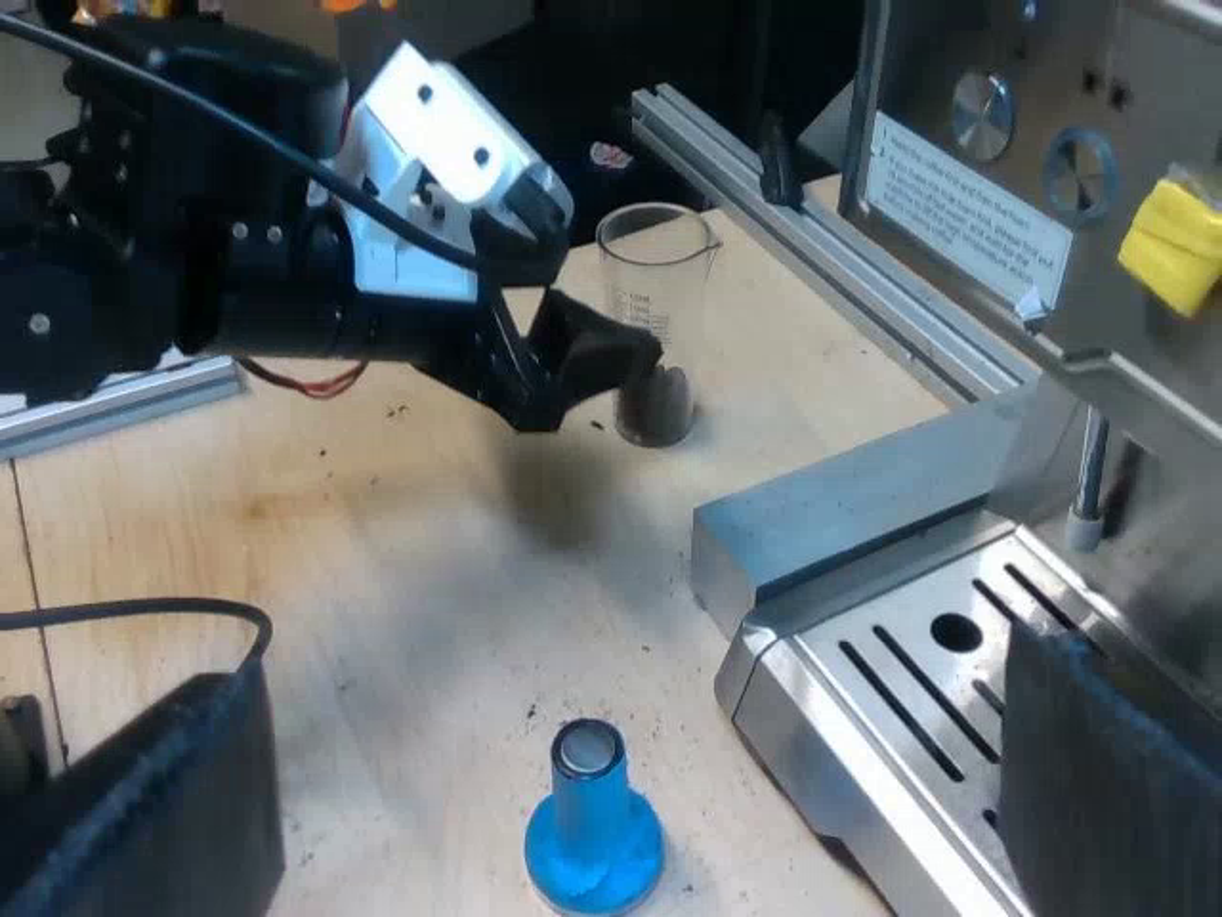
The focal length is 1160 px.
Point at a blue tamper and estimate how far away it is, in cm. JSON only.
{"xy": [592, 822], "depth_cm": 38.8}
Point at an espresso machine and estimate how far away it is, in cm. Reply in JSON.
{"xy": [1032, 172], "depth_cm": 25.8}
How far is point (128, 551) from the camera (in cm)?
54.9
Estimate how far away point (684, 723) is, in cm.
47.3
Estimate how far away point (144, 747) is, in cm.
8.3
